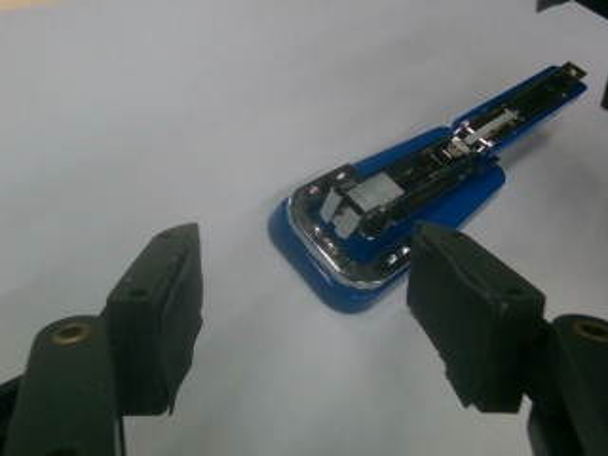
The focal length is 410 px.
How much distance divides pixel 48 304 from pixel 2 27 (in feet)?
0.558

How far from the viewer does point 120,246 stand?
15.8cm

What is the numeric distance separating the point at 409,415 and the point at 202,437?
0.074 m

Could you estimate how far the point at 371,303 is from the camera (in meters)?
0.168

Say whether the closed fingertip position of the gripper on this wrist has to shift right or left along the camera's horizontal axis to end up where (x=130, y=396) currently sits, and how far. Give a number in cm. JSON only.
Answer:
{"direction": "left", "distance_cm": 3.0}

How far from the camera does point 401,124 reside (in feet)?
0.831

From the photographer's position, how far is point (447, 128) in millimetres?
243

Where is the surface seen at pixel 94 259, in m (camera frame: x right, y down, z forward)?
(-0.081, 0.012, 0.152)

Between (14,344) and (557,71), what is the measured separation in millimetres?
307

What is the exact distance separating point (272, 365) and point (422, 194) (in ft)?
0.313

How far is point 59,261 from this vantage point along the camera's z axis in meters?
0.147

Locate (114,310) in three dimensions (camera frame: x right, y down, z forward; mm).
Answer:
(-32, 14, 68)

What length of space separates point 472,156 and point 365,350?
10.7cm

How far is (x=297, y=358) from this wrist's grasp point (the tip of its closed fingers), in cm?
5.6

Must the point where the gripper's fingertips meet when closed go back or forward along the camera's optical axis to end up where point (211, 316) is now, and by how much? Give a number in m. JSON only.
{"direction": "forward", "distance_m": 0.039}

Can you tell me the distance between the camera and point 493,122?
0.221 metres

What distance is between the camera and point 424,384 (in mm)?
161

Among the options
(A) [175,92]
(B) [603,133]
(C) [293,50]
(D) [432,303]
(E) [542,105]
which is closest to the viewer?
(D) [432,303]

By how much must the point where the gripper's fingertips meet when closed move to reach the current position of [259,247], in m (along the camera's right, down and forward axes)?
(-0.018, 0.001, 0.061)

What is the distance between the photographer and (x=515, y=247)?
0.715 ft

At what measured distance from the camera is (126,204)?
0.169 metres

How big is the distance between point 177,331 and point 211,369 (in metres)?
0.070

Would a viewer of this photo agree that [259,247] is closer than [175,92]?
Yes

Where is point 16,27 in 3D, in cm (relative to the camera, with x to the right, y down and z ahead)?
(-15.8, -11.0, 21.1)

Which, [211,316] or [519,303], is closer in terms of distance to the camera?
[519,303]

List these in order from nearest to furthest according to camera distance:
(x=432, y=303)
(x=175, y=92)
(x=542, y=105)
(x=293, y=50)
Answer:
1. (x=432, y=303)
2. (x=175, y=92)
3. (x=542, y=105)
4. (x=293, y=50)
